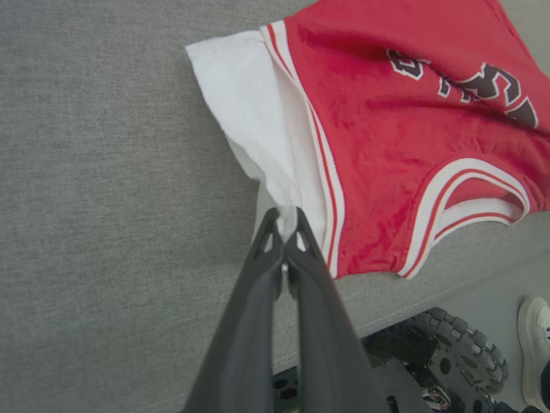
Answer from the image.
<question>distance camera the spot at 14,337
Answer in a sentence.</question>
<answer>It's roughly 12.1 centimetres from the lens.</answer>
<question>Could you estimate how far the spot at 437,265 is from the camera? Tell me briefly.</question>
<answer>Estimated at 22.8 centimetres.</answer>
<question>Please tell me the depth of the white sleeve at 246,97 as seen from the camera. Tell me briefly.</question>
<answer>Roughly 14.2 centimetres.</answer>
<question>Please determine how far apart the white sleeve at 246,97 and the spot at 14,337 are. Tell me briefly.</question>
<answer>About 15.6 centimetres.</answer>
